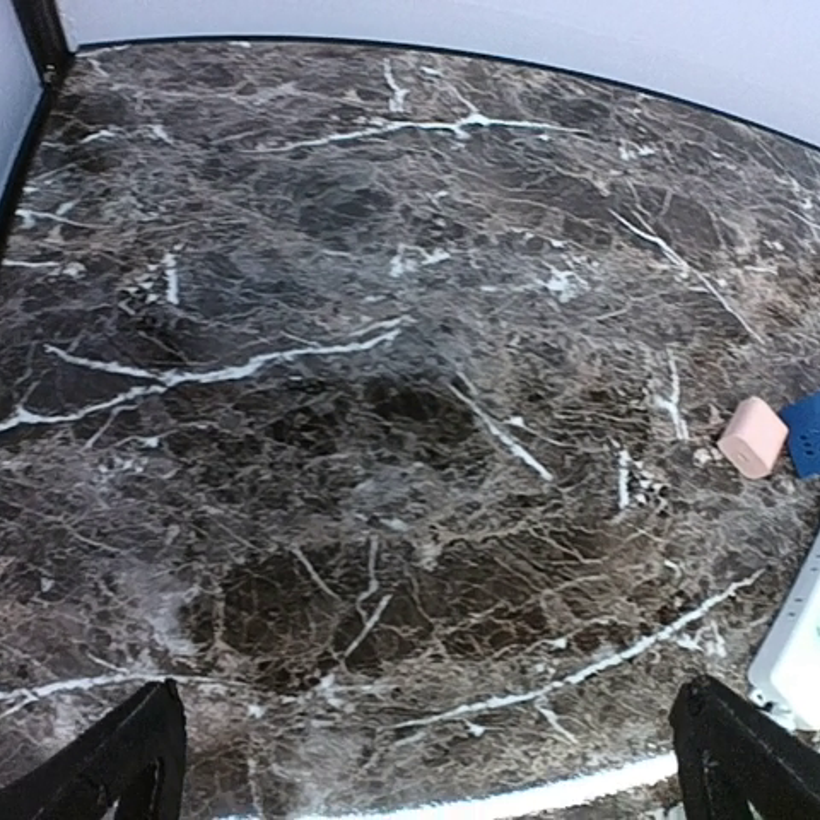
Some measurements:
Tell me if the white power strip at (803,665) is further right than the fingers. Yes.
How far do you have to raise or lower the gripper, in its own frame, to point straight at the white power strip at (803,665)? Down: 204 mm.
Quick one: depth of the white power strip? Roughly 321 mm.
